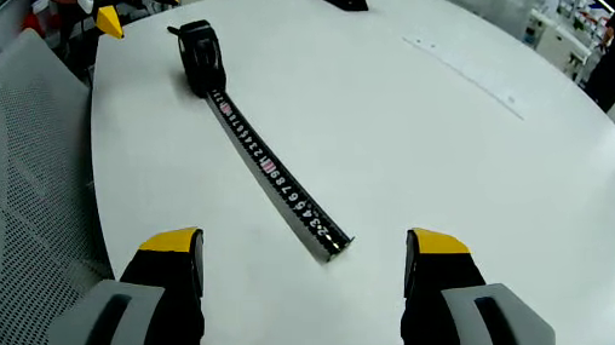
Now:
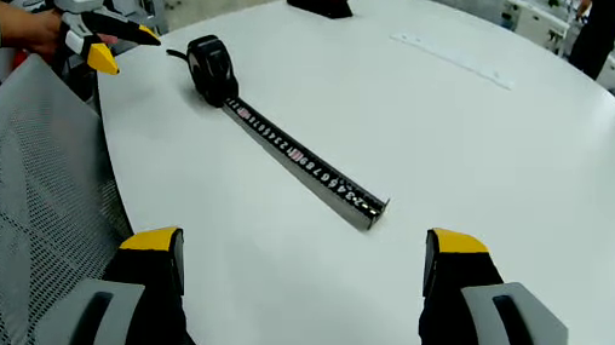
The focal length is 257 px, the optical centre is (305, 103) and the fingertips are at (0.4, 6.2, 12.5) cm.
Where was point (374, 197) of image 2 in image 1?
[340, 230]
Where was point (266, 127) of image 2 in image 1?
[245, 129]
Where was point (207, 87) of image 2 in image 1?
[194, 76]
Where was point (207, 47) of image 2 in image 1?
[196, 34]
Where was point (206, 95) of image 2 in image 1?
[191, 83]
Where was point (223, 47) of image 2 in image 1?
[213, 36]
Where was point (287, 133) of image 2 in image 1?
[263, 140]
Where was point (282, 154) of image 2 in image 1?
[254, 162]
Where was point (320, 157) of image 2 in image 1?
[291, 174]
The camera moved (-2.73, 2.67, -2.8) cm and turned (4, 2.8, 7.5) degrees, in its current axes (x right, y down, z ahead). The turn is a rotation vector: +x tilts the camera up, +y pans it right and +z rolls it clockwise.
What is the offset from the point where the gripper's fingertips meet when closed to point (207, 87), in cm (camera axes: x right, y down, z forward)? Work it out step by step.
Match in image 1: (194, 76)
Lens distortion: too large to triangulate
Depth by eye ≈ 32.7 cm
Right of the camera ≈ -13.1 cm
Down from the camera ≈ -2.1 cm
Offset = (right, down, depth) - fingertips = (-13.1, -2.1, 32.7) - (0.4, 6.2, 12.5) = (-13.5, -8.3, 20.2) cm
Between the fingers? no
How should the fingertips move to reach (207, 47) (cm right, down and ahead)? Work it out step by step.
Match in image 1: (196, 34)
Lens distortion: too large to triangulate
Depth by eye ≈ 30.6 cm
Right of the camera ≈ -12.5 cm
Down from the camera ≈ -7.1 cm
Offset = (right, down, depth) - fingertips = (-12.5, -7.1, 30.6) - (0.4, 6.2, 12.5) = (-12.9, -13.3, 18.1) cm
Between the fingers? no
